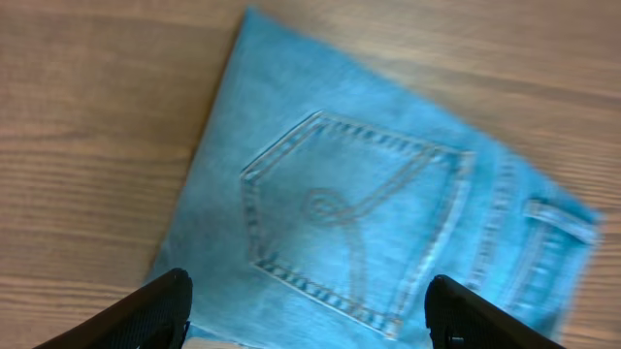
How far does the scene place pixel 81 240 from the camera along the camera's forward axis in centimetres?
24.6

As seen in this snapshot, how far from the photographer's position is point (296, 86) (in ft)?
0.782

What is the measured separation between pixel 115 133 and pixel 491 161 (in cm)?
29.9

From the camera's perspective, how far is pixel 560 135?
0.266 metres

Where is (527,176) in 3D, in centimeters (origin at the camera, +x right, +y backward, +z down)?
(18.6, -26.9, 0.1)

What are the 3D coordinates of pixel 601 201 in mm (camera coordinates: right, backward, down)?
(262, -282, 23)

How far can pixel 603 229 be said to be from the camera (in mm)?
288

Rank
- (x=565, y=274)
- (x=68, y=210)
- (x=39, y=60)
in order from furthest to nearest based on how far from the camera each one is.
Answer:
(x=565, y=274) → (x=68, y=210) → (x=39, y=60)

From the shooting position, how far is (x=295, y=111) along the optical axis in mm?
241

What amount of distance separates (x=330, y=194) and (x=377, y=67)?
105 mm

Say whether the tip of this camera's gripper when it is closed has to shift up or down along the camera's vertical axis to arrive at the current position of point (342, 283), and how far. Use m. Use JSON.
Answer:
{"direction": "down", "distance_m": 0.056}

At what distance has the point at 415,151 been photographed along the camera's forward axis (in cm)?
25.4

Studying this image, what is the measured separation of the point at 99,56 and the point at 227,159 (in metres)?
0.115

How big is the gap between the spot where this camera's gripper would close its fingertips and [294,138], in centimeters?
16.2

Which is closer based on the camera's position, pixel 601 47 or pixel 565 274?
pixel 601 47

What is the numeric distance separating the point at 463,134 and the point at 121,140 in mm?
268

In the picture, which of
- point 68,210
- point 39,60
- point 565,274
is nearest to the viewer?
point 39,60

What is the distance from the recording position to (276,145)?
244mm

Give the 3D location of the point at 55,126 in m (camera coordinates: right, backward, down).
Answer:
(-0.187, -0.228, -0.036)

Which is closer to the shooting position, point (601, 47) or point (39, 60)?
point (39, 60)

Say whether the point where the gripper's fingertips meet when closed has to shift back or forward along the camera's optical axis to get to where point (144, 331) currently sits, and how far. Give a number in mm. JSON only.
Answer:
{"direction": "back", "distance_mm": 25}

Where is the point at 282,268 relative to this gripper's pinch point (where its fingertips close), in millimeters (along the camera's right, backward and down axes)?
(-22, -159, 41)

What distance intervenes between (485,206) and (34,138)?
359 mm

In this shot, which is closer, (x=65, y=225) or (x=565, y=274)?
(x=65, y=225)

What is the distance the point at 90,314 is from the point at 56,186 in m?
0.110

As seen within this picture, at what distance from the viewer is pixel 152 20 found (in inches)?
8.71

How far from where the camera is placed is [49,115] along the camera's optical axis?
227 mm
